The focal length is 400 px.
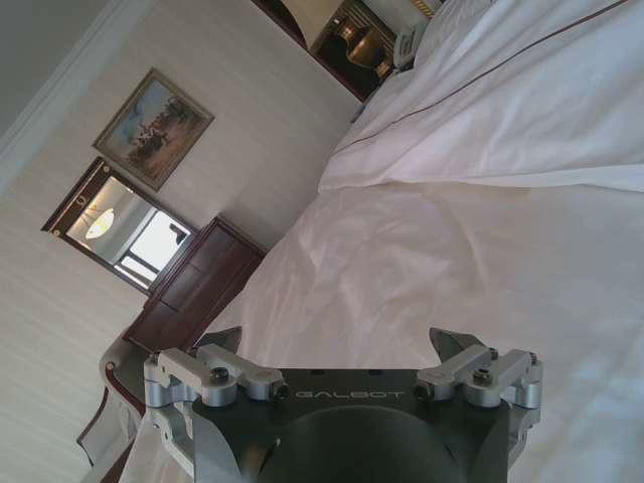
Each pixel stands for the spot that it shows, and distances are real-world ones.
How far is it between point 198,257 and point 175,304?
398mm

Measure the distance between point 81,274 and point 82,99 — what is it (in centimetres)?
139.4

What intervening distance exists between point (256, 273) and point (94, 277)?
7.755 ft

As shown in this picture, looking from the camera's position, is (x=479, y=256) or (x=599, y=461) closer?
(x=599, y=461)

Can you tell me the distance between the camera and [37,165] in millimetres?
3049

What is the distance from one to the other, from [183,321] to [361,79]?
244.0 centimetres

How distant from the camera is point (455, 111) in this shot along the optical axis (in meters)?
0.57

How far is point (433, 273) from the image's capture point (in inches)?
19.27

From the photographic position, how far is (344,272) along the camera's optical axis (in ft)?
2.37

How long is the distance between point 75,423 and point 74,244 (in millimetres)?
1556

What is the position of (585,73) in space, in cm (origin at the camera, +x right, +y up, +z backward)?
(24.5, 15.7, -35.8)

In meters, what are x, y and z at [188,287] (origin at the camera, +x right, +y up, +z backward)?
(-0.967, -0.319, -2.952)

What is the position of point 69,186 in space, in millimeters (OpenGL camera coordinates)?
(-1973, 464, -3115)

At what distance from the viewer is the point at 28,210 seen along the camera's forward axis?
3.08 metres

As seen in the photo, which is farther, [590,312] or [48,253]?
[48,253]

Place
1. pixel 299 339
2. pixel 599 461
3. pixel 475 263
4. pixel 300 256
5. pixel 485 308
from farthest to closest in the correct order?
pixel 300 256 → pixel 299 339 → pixel 475 263 → pixel 485 308 → pixel 599 461

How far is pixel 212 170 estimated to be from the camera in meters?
3.31

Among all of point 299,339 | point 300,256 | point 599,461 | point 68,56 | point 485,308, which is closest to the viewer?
point 599,461

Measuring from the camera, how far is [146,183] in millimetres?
3214

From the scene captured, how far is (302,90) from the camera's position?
3.37m

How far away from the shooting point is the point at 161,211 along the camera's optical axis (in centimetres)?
324.8

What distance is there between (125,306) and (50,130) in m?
1.51

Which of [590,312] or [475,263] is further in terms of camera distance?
[475,263]
